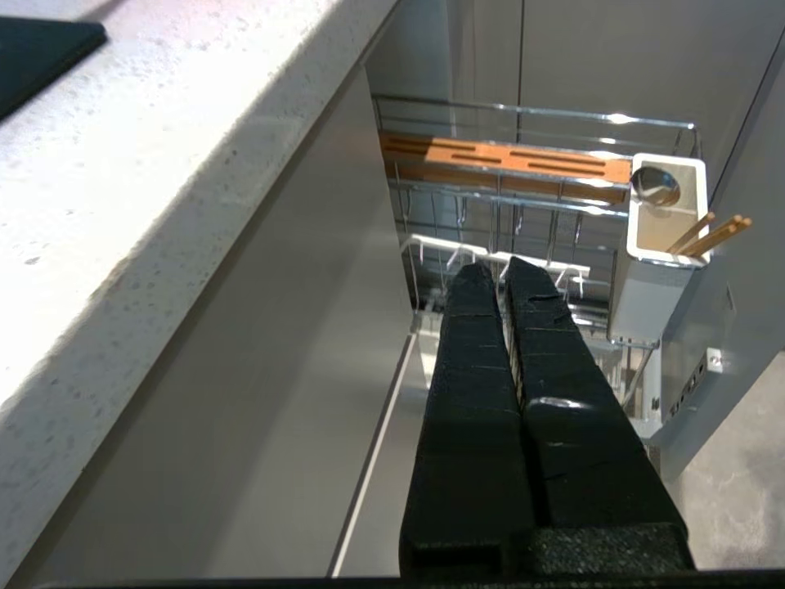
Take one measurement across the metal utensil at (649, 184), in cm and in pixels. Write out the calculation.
True size ≈ 5.3 cm
Edge pixels: (631, 178), (680, 195)
Apparent size = sqrt((680 - 631)^2 + (195 - 178)^2) = 52 px
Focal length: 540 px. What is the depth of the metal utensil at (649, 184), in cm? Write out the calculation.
Depth = focal length * true size / apparent size = 540 * 5.3 / 52 = 55.0 cm
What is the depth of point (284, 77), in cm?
24.3
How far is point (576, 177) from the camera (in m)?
0.59
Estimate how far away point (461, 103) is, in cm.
70.0
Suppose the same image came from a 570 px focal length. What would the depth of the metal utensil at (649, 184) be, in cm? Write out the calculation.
Depth = focal length * true size / apparent size = 570 * 5.3 / 52 = 58.1 cm
